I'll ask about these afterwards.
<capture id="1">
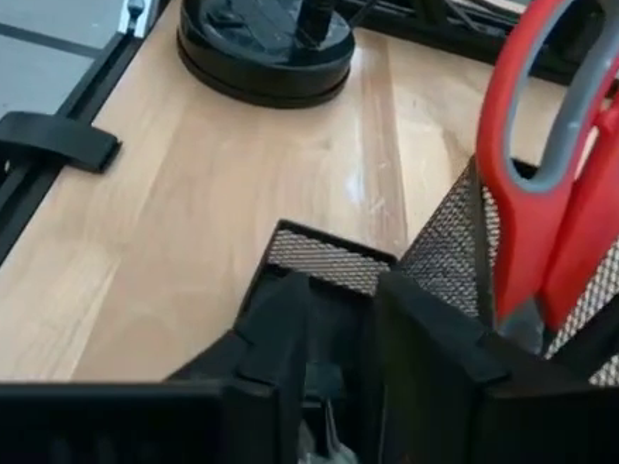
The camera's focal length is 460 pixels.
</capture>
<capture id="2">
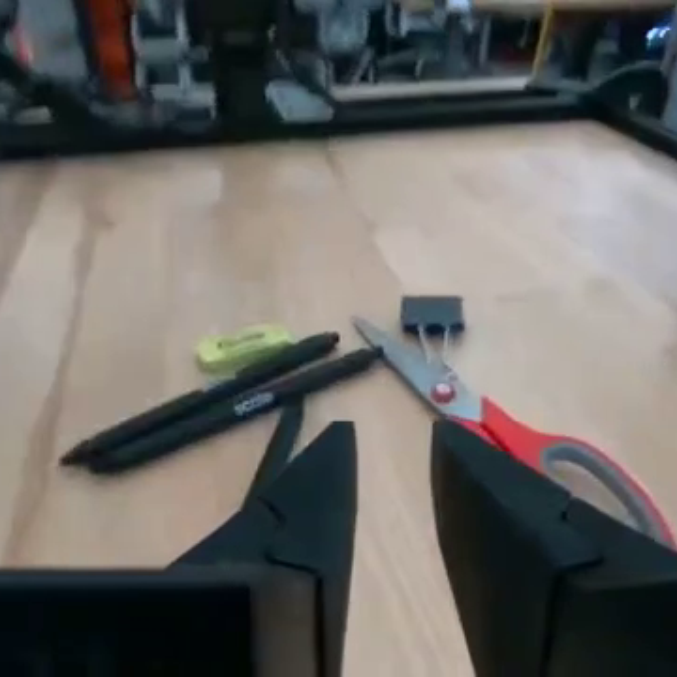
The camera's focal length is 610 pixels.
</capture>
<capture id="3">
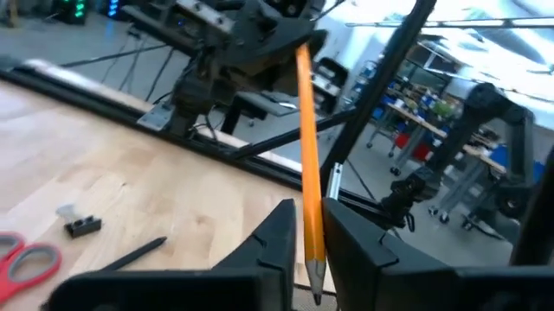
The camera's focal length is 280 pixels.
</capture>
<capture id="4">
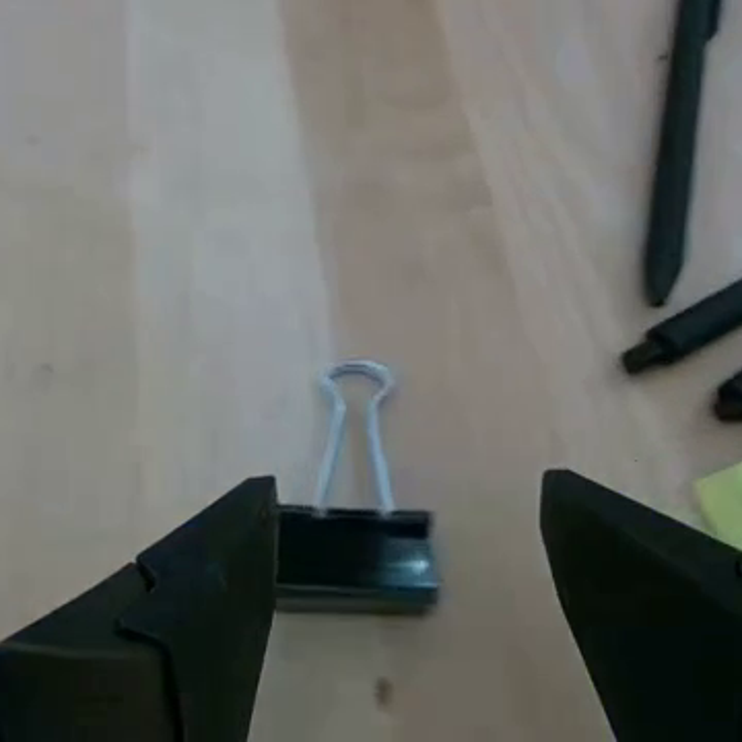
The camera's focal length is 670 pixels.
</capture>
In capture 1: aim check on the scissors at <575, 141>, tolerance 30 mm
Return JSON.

{"estimate": false}

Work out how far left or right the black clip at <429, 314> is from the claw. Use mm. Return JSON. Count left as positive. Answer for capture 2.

{"left_mm": -41}

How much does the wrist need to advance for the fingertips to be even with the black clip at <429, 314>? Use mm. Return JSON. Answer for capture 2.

{"estimate_mm": 211}

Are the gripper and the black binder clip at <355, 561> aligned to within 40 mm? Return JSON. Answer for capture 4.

{"estimate": true}

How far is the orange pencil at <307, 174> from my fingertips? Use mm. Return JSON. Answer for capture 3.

{"estimate_mm": 13}

